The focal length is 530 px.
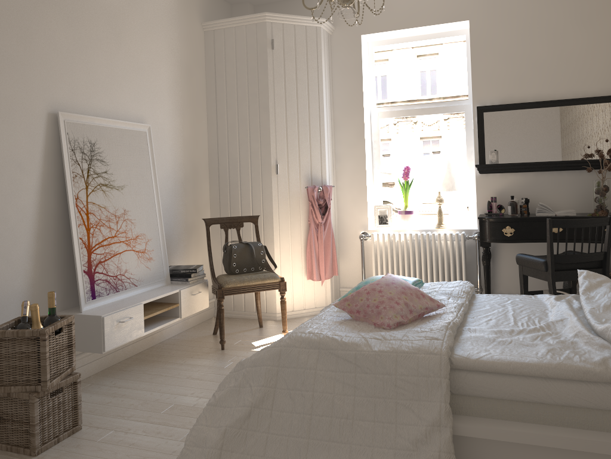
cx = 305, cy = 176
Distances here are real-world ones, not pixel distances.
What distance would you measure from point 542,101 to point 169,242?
3183mm

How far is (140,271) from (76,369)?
0.70 m

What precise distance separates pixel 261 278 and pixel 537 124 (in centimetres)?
255

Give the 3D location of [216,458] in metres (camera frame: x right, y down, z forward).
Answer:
(-0.33, 1.04, 1.94)

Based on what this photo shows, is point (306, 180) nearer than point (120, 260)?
No

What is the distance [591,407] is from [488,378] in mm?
331

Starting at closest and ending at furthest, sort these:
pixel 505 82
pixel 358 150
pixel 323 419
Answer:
pixel 323 419 → pixel 505 82 → pixel 358 150

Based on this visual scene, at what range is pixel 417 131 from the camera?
4903 mm

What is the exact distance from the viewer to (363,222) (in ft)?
15.8

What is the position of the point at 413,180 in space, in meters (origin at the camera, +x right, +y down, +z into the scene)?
(1.01, 0.04, 4.92)

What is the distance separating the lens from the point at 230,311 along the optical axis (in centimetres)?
457

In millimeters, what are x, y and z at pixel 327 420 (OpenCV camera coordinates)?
(83, 907, 1959)

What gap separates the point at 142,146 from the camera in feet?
12.3

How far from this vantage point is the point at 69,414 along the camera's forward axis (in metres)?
2.46

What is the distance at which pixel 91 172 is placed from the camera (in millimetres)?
3248

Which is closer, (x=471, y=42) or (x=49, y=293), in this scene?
(x=49, y=293)

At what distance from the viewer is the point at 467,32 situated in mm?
4758

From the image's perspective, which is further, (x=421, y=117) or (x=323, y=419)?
(x=421, y=117)

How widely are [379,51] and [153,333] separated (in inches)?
126

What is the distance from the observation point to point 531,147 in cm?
432

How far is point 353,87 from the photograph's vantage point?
4.86 meters

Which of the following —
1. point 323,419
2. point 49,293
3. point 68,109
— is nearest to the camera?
point 323,419

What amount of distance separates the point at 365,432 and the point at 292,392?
12.7 inches
